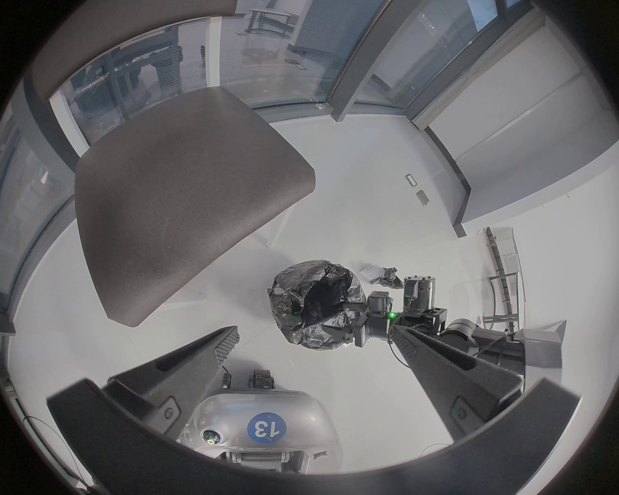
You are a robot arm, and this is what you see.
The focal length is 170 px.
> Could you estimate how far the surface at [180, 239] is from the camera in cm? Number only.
17.7
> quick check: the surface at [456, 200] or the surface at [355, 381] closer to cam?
surface at [355, 381]
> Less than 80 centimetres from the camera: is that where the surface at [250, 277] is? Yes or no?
yes
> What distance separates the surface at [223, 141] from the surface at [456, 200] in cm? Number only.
214.3
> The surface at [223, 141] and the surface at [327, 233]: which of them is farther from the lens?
surface at [327, 233]
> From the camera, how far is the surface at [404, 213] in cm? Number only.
100.4
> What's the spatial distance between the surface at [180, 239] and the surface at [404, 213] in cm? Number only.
116.0
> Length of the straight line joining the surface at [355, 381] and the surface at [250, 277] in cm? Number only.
67.1
